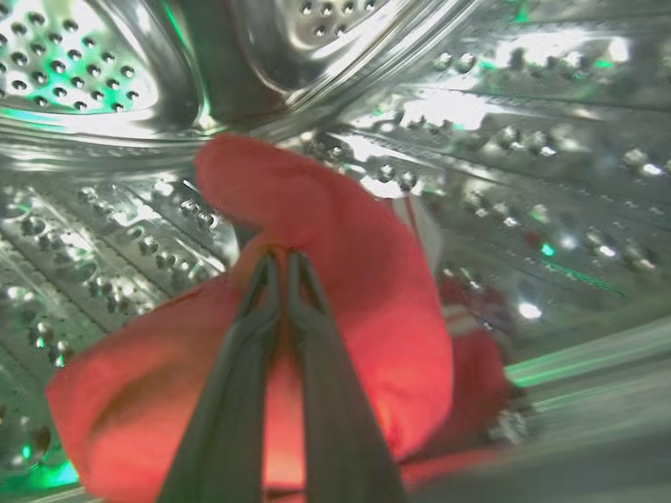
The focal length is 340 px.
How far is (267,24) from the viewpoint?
0.256 meters

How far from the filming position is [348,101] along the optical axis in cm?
31.1

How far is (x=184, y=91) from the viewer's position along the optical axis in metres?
0.281

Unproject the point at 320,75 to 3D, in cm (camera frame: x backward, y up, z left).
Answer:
(-30.5, 15.9, 1.4)

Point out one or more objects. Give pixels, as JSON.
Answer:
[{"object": "bright red soft fabric garment", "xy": [350, 279]}, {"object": "perforated steel drum", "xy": [22, 63]}]

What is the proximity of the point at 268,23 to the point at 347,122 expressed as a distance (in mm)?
104

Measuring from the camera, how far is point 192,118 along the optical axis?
0.296 m

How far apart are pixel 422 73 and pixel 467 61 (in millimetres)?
35

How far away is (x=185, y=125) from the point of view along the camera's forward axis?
0.969 feet

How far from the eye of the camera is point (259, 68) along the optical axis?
0.288 metres

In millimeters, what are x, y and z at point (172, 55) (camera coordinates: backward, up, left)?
(-256, 159, 131)

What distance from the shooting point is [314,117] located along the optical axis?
0.314 metres

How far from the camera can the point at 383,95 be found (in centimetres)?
30.3
